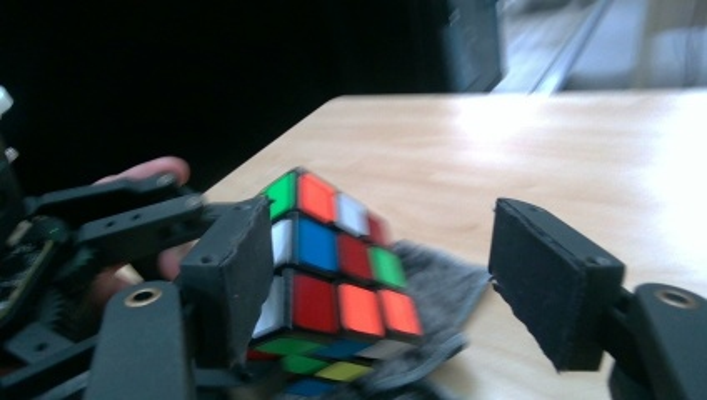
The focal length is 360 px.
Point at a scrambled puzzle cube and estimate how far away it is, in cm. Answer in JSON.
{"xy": [339, 322], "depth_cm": 11.4}
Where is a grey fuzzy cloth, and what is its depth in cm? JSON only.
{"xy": [447, 282], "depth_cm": 25.7}
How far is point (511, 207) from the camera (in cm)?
9.0
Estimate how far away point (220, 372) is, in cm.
11.4
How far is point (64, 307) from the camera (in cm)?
13.1
